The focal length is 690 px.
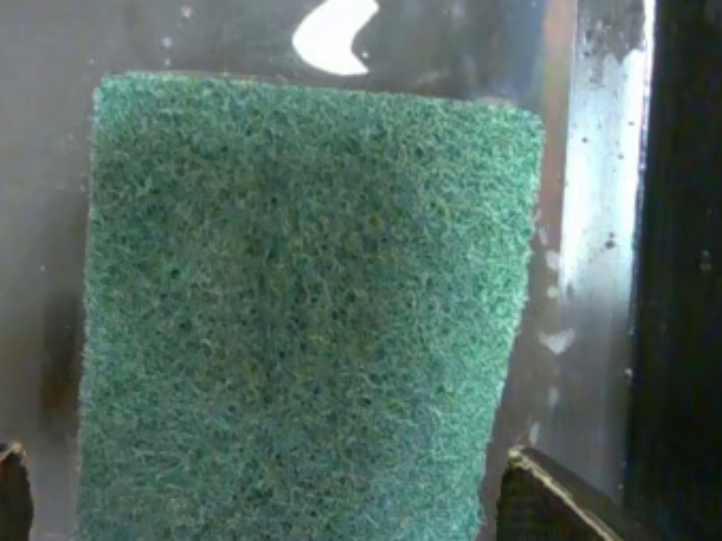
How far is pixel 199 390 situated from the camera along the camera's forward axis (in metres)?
0.09

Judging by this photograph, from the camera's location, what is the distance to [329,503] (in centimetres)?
9.0

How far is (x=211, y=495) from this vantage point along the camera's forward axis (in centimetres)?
8.8

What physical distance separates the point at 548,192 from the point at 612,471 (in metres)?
0.05

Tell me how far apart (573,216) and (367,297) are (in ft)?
0.16

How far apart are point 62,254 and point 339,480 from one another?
2.18 inches

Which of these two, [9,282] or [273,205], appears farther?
[9,282]

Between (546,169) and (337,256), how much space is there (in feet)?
0.16

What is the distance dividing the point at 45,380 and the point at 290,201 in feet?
0.18

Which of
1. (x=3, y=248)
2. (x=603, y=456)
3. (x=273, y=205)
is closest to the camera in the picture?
(x=273, y=205)

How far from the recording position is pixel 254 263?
0.275 ft

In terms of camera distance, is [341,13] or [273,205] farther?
[341,13]

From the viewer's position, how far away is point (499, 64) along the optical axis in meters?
0.11

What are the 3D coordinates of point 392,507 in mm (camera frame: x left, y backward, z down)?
(-4, -91, 30)

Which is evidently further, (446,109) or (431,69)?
(431,69)

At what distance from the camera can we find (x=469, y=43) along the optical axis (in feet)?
0.37

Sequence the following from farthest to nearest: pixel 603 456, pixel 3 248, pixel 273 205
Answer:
pixel 603 456, pixel 3 248, pixel 273 205

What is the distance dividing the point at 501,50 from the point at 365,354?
2.24 inches

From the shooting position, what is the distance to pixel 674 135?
0.377ft

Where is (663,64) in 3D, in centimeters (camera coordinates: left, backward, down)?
(-4.8, -11.6, -3.3)

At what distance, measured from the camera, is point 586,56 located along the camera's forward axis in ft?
0.38

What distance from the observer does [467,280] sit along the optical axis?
0.289ft

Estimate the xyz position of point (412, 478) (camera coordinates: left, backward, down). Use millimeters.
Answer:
(-6, -91, 26)
